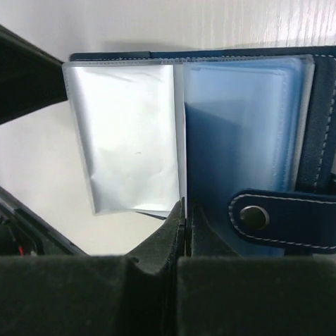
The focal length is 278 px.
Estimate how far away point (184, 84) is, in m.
0.136
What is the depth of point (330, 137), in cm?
10.4
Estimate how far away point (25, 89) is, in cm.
17.1
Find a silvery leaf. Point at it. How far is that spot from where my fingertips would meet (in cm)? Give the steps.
Where the fingertips would meet: pixel (189, 207), depth ≈ 14.9 cm
Silvery leaf: pixel (125, 133), depth ≈ 16.6 cm
Forward = object depth - fingertip depth = 16.6 - 14.9 = 1.7 cm
Right of the fingertips ≈ -3.9 cm
Down from the fingertips ≈ -4.1 cm
Total distance = √(forward² + right² + down²) = √(1.7² + (-3.9)² + (-4.1)²) = 5.9 cm
